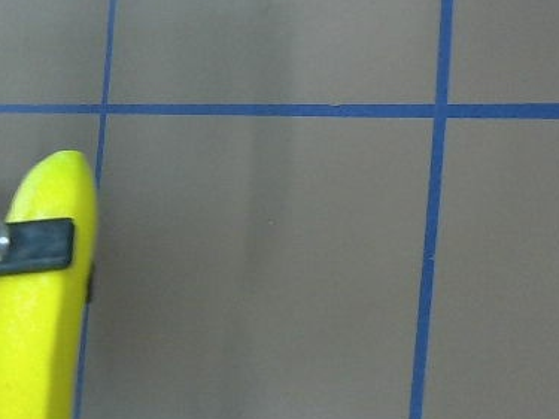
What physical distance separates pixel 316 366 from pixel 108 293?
0.894 ft

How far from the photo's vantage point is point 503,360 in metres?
0.446

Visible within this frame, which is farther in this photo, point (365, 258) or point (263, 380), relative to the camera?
point (263, 380)

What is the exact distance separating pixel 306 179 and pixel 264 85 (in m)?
0.094

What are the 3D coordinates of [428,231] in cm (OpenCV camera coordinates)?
(10.5, 1.6, 48.2)

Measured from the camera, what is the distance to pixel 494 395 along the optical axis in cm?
45.0

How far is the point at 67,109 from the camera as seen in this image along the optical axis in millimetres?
784

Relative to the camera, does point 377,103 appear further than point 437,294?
Yes

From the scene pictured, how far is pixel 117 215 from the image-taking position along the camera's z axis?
2.366ft

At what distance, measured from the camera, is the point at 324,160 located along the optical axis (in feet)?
1.787

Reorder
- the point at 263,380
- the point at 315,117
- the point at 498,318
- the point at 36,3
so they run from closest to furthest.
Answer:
the point at 498,318, the point at 315,117, the point at 263,380, the point at 36,3

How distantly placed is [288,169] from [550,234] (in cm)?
22.5

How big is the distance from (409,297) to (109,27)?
1.462ft

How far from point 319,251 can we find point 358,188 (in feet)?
0.202

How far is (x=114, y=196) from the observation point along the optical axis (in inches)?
28.56

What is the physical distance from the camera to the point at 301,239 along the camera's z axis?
0.560 m

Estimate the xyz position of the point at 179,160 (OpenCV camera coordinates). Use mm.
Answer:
(-93, -47, 660)

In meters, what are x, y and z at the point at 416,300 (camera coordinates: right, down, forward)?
(0.098, 0.065, 0.489)

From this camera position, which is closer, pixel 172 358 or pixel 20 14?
pixel 172 358

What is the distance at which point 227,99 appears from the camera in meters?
0.618

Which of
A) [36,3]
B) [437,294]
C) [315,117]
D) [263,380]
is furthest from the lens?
[36,3]

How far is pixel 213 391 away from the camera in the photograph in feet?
2.054

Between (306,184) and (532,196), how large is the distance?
19.0cm
